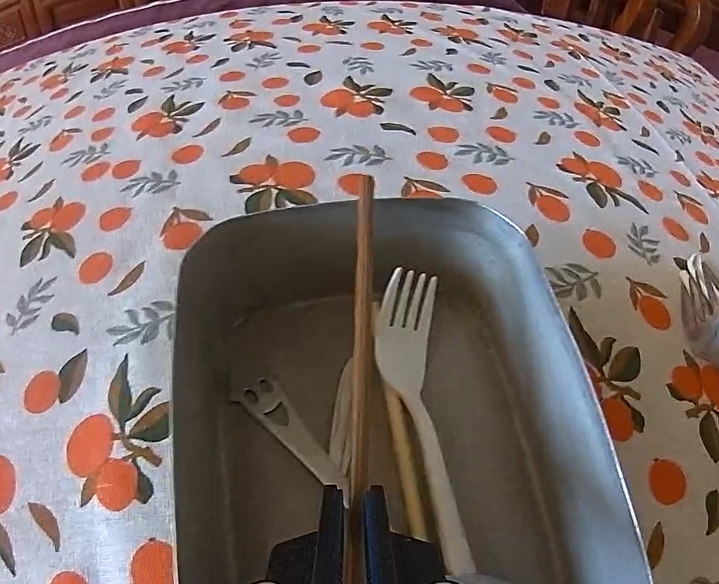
From where this photo was taken, how far away is the grey metal tray at (583, 397)? Tell me briefly.
=> Roughly 5.2 inches.
From where this photo was taken, how far away is the smiley-handled metal utensil at (277, 417)? Tell me briefly.
=> Maybe 7.0 inches.
What's the depth to the white plastic fork at (408, 335)? Tell me briefly.
=> I'd say 7.4 inches.
Say the depth of the surface at (347, 44). Tell me briefly.
=> 16.1 inches, roughly.
Using depth, how far is the smiley-handled metal utensil at (277, 417) from the grey metal tray at (583, 397)? Tell me briefly.
=> The distance is about 4.4 inches.
what is distance of the surface at (154, 565) to the camera
Tell me briefly.
=> That's 5.5 inches.
